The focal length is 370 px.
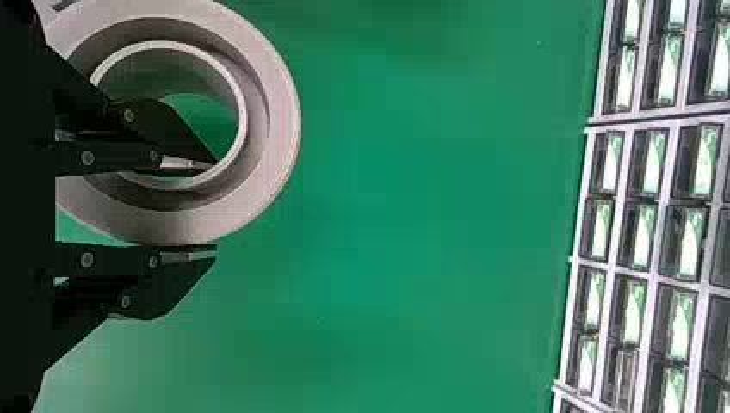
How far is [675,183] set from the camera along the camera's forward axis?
0.371 metres

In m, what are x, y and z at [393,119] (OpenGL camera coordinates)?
(0.023, 0.078, -0.320)

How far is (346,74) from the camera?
0.295 m

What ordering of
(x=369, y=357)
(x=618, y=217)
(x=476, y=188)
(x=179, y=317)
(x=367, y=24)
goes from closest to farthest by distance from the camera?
(x=179, y=317) → (x=367, y=24) → (x=369, y=357) → (x=476, y=188) → (x=618, y=217)

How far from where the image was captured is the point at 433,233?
354 millimetres

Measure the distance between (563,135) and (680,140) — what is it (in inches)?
4.28

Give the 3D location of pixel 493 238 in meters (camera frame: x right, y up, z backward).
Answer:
(0.135, -0.030, -0.395)

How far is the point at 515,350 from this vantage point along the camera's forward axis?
43.1 centimetres

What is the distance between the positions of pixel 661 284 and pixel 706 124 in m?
0.162

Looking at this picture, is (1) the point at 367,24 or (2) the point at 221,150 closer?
(2) the point at 221,150

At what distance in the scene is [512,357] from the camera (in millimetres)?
429

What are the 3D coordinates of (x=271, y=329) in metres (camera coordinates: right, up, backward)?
(-0.073, -0.092, -0.284)

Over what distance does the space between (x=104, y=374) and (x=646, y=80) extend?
1.846 feet

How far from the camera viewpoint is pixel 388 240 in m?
0.330

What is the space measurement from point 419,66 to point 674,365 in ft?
1.261

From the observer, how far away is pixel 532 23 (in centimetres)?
39.3

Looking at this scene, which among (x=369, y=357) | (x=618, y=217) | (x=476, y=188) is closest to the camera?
(x=369, y=357)

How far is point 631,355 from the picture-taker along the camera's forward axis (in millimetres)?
398

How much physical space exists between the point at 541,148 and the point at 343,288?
277 mm

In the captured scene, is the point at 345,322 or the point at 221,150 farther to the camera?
the point at 345,322

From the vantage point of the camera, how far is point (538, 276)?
0.439 meters

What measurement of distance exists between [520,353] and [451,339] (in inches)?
4.57

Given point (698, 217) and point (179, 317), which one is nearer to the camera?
point (179, 317)
